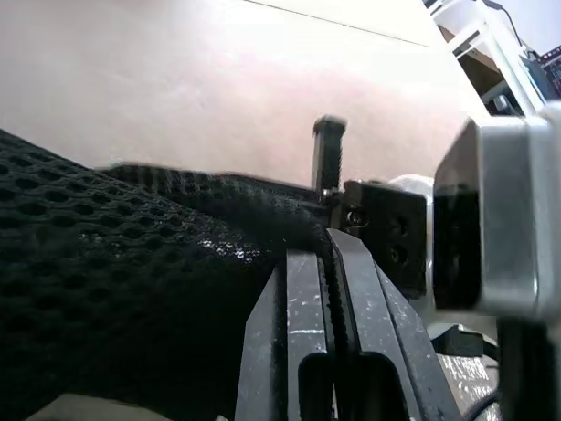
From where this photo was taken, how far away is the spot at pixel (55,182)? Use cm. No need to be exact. 8
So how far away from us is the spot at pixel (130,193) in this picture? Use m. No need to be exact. 0.09
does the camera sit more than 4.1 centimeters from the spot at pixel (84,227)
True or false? true
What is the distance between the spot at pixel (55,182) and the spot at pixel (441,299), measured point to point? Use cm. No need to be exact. 10
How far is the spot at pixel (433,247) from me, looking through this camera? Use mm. 91
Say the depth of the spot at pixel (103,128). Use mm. 158
